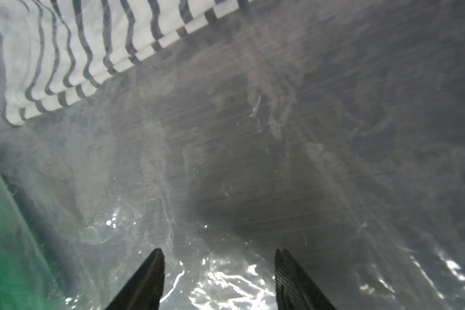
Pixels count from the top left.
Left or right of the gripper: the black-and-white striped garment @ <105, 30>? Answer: left
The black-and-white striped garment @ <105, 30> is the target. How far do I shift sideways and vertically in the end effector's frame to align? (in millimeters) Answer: 81 to the left, then 94 up
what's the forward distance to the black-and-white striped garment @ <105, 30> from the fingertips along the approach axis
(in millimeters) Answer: 86
